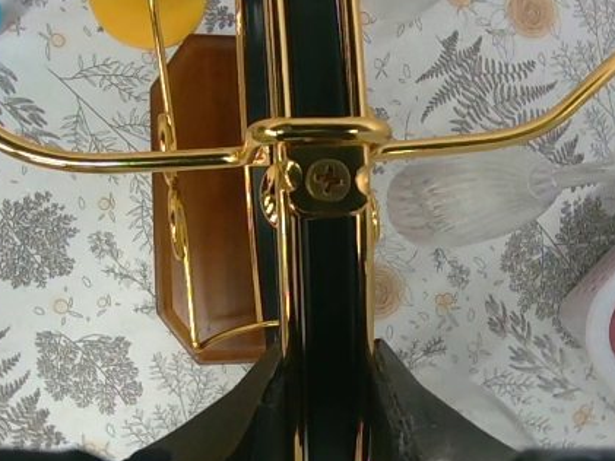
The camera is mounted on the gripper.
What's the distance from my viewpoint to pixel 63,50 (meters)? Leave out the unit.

0.380

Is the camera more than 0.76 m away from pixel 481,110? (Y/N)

N

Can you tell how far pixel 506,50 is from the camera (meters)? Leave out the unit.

0.423

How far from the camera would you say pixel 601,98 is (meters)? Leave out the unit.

0.430

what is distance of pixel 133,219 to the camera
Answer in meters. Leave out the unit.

0.382

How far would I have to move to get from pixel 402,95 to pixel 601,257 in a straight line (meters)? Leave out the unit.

0.198

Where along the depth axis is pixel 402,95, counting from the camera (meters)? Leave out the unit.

0.410

